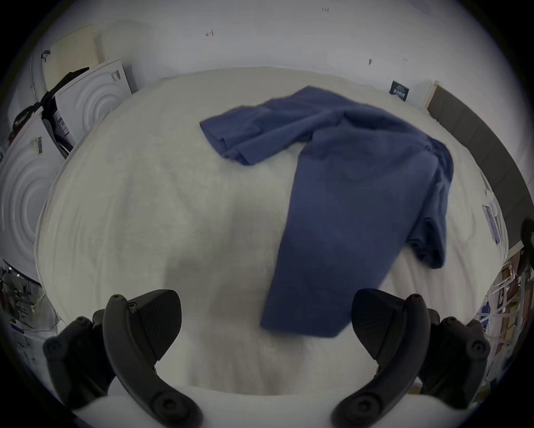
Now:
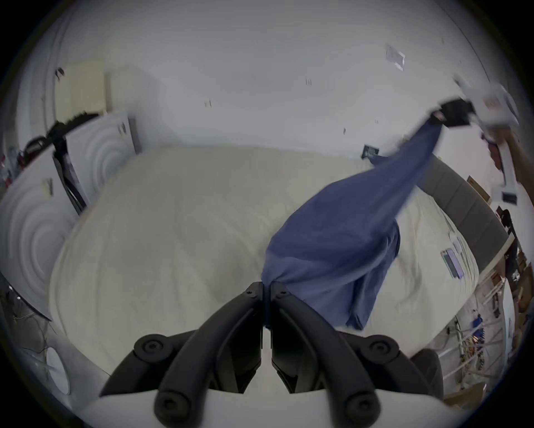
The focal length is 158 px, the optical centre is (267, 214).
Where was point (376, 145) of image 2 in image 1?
[406, 85]
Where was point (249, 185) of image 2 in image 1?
[256, 85]
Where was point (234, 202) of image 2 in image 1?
[233, 96]
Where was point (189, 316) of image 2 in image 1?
[133, 236]
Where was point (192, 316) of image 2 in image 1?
[137, 236]
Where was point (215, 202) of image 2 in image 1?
[209, 99]
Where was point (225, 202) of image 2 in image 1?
[223, 97]
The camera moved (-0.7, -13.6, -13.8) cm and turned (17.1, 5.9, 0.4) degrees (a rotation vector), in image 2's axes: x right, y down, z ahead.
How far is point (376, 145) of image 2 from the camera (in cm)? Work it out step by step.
In image 1: (406, 85)
Lens distortion: too large to triangulate
Depth by eye ≈ 104.6 cm
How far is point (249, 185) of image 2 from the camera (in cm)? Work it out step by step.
In image 1: (256, 85)
Lens distortion: too large to triangulate
Depth by eye ≈ 56.4 cm
